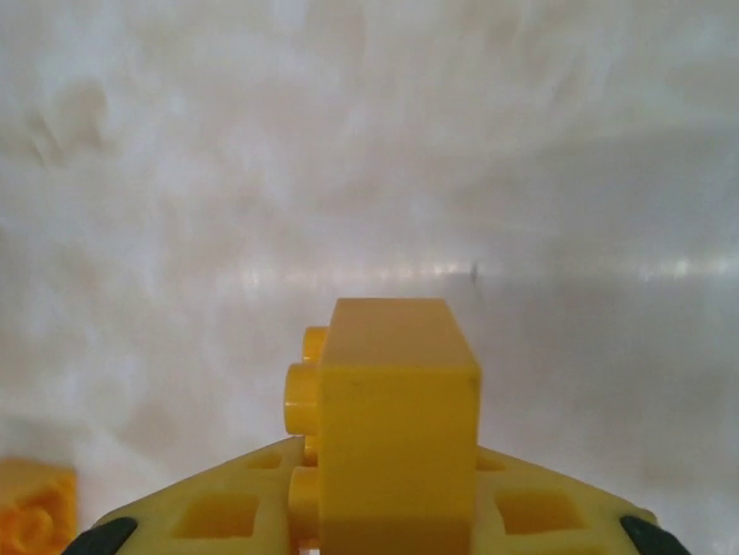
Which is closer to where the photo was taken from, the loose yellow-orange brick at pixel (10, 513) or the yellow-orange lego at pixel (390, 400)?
The nearer one is the yellow-orange lego.
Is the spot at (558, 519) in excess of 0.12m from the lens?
nope
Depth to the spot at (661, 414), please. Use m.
0.124m, roughly.
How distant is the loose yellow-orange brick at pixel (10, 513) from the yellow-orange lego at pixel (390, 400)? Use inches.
Looks like 6.8in.
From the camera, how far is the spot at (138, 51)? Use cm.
16.7cm, roughly.
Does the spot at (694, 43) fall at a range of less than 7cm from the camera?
nope
